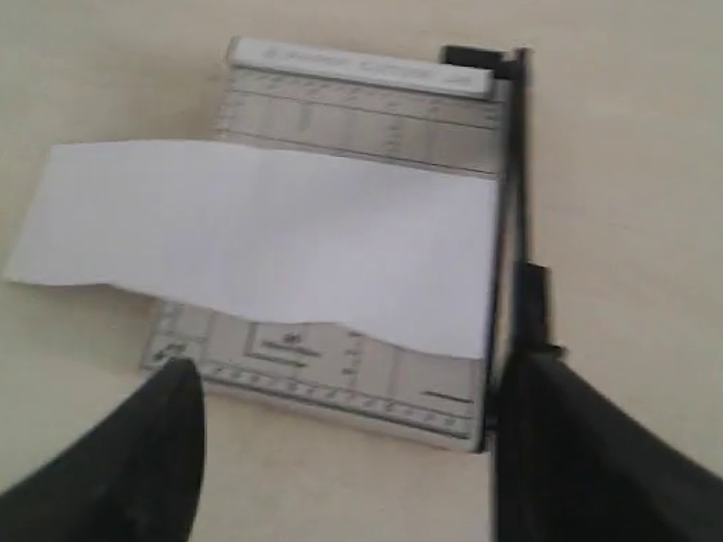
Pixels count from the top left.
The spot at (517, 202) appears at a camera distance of 36.2 cm.
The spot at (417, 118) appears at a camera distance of 41.6 cm.
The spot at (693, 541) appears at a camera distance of 6.8 cm.
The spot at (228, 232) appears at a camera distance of 39.4 cm.
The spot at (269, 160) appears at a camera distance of 41.1 cm.
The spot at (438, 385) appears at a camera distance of 36.0 cm.
